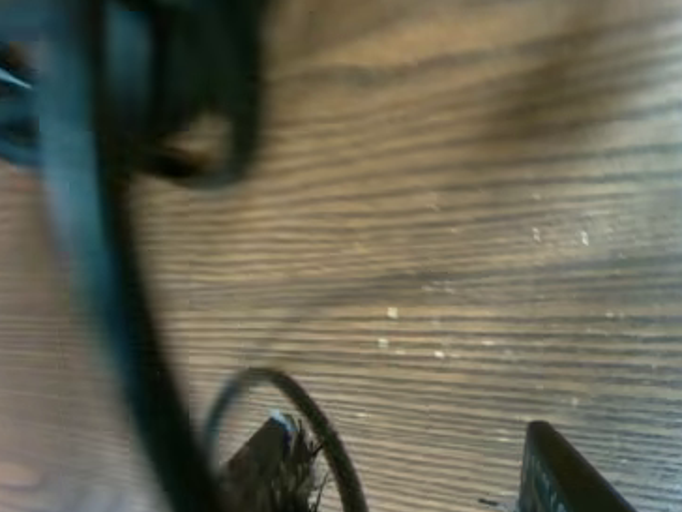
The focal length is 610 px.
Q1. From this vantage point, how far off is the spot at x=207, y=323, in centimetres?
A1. 24.5 cm

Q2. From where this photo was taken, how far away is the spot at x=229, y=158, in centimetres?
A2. 22.7 cm

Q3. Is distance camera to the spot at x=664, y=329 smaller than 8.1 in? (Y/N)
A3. Y

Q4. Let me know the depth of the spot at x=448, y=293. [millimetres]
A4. 174 mm

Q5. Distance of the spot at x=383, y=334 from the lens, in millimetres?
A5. 191 mm

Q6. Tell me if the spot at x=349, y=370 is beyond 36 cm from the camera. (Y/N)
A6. N

